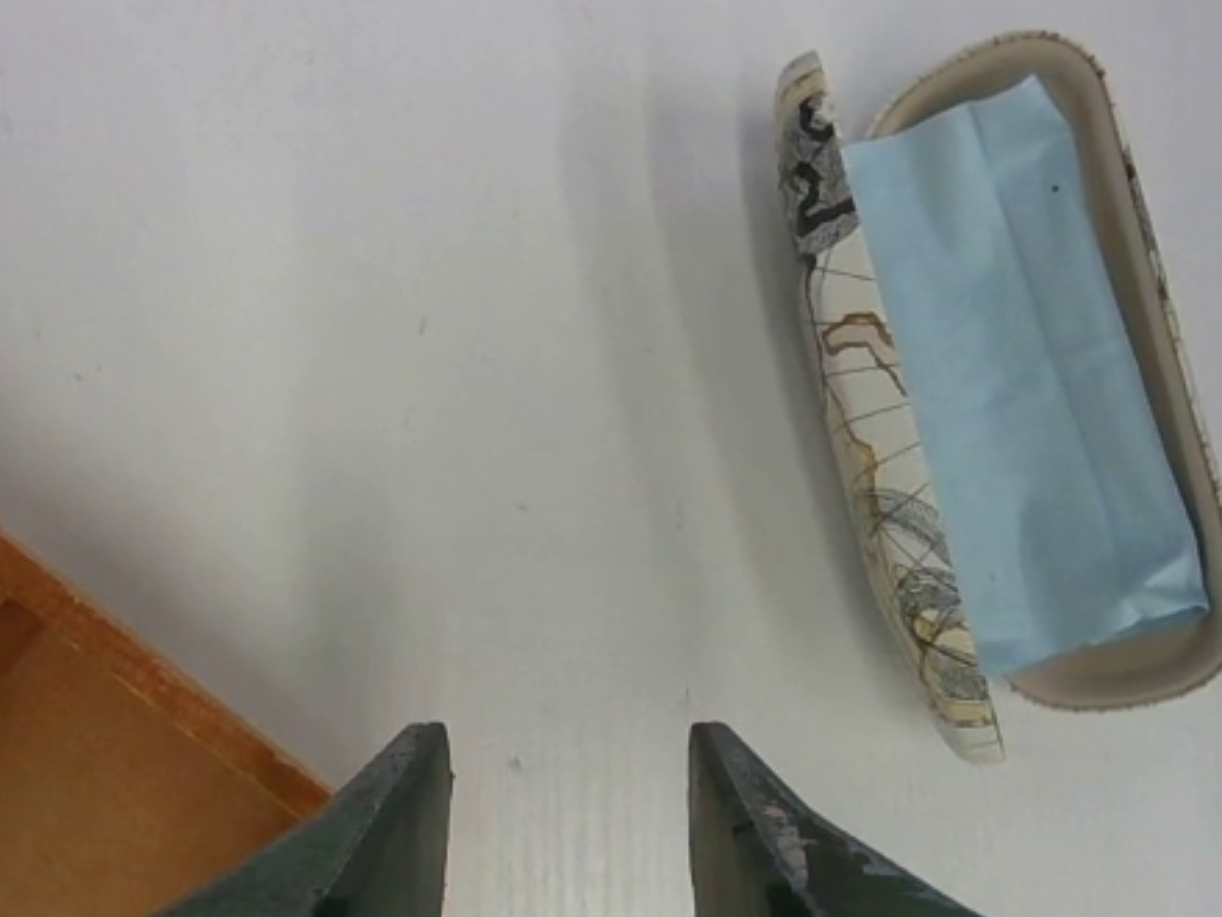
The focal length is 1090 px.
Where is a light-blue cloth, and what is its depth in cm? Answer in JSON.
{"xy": [1073, 546], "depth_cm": 25.7}
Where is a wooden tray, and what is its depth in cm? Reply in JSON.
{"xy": [43, 787], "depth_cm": 21.3}
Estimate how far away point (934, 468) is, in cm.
26.8
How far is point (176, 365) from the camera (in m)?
0.229
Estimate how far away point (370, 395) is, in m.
0.240
